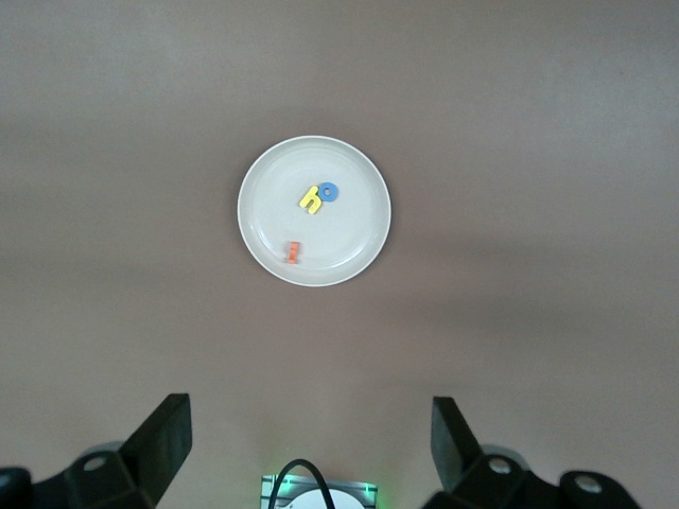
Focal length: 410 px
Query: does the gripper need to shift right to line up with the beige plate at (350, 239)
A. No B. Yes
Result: B.
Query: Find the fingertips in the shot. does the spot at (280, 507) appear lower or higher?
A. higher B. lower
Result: B.
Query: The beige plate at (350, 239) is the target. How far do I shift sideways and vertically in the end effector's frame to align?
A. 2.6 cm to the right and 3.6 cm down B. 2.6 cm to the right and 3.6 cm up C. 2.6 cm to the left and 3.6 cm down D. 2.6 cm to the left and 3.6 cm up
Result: B.
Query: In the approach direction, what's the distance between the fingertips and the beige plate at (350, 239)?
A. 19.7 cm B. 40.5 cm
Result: B.
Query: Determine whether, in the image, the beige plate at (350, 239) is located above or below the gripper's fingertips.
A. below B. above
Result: B.
